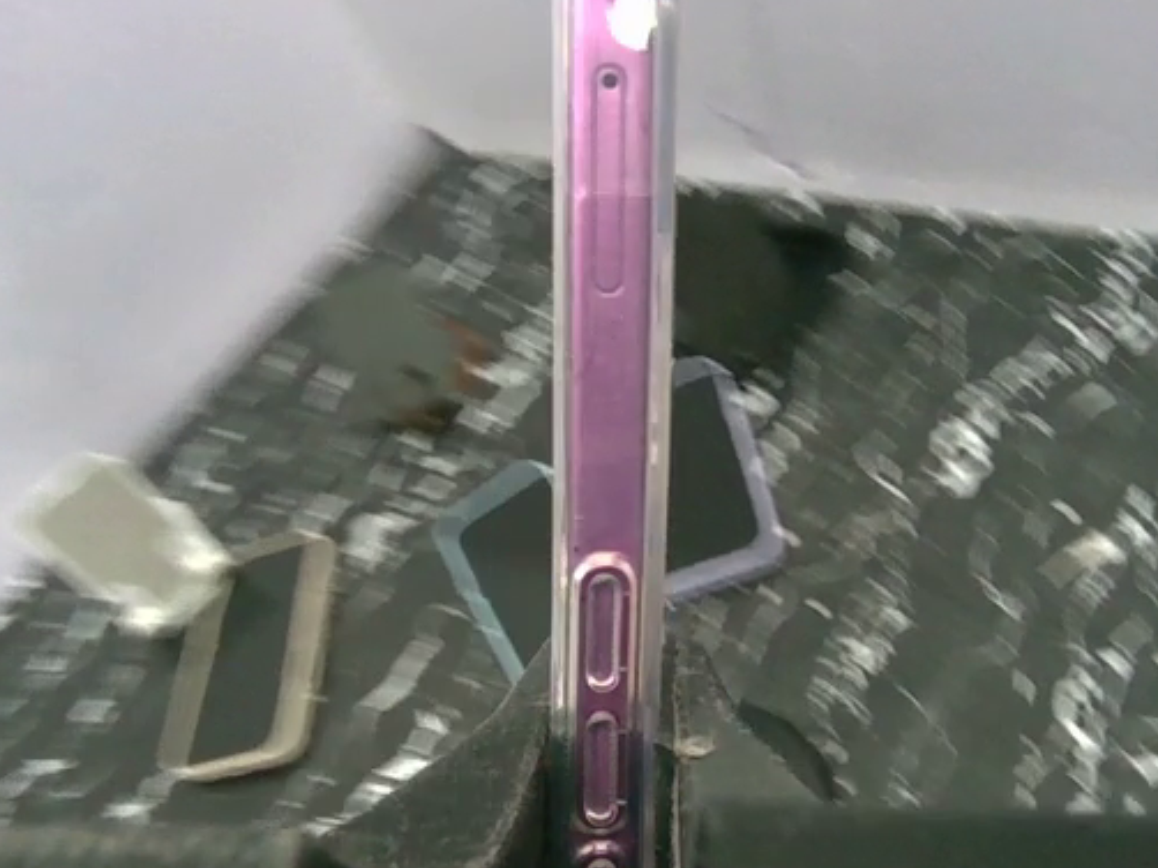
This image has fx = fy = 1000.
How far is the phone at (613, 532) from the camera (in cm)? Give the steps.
Physical size ≈ 1.0 cm
Edges: (554, 532), (662, 533)
Size in pixels = √((662 - 554)² + (533 - 532)²) = 108 px
Depth = focal length · physical size / size in pixels = 1000 · 1.0 / 108 = 9.3 cm
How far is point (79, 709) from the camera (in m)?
0.608
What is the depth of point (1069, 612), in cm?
44.8
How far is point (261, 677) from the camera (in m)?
0.562
